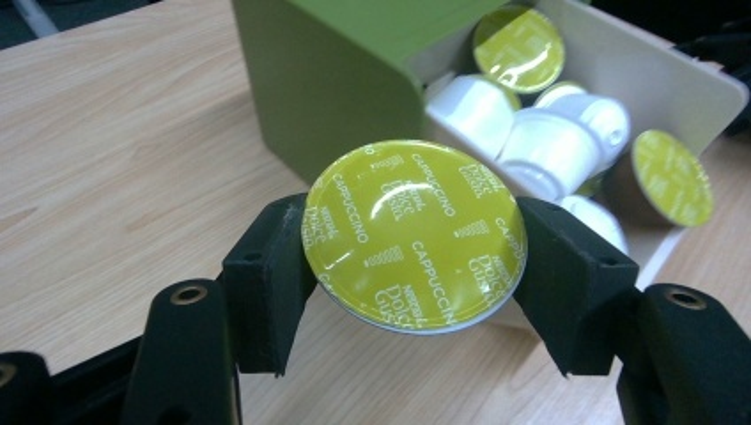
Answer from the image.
The yellow-lidded cappuccino capsule @ x=415, y=234 is approximately 5.4 cm in width.
The distance from the camera to the box comes out to 15.9 cm.
